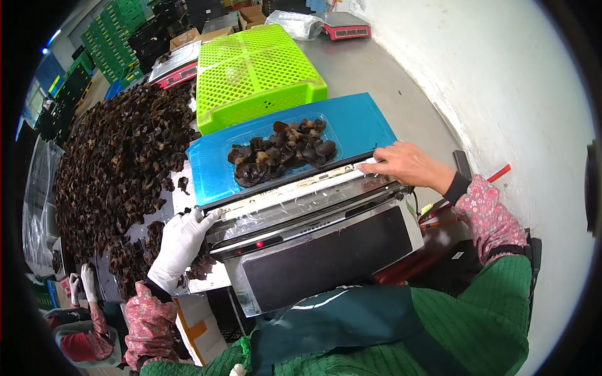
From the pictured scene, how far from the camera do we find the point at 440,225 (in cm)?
92.3

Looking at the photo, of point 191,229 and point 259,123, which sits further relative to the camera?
point 259,123

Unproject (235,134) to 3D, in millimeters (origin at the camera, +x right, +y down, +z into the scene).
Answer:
(-165, -125, 412)

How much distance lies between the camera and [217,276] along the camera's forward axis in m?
0.463

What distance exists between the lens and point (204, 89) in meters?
0.470

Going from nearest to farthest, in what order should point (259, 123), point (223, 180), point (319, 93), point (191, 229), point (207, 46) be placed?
point (191, 229), point (223, 180), point (259, 123), point (319, 93), point (207, 46)

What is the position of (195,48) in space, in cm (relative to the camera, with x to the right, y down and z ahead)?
(-57.3, -71.9, 66.7)

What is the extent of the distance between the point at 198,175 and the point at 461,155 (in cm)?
95.8

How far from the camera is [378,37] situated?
819 millimetres

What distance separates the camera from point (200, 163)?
394 millimetres

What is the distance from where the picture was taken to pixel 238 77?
0.486 m

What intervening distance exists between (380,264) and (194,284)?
51.6 centimetres

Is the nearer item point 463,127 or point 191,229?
point 191,229

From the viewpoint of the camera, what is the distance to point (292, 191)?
384mm

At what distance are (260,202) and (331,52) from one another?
0.879 metres

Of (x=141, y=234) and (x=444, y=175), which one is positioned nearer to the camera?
(x=444, y=175)

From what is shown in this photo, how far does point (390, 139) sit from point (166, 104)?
2.749ft

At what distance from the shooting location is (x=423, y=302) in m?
0.203

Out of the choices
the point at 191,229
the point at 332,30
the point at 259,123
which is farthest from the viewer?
the point at 332,30

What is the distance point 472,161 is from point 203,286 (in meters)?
1.126

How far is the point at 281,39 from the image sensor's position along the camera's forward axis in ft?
1.845

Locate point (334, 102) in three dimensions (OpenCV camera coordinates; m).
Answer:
(0.072, -0.224, 0.465)

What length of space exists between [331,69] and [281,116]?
521 millimetres
